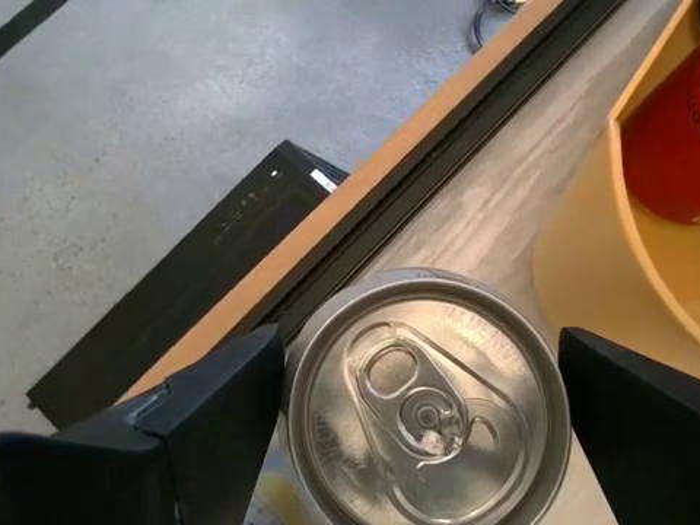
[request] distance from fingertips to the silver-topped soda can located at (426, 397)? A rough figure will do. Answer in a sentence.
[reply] That's about 16 mm.
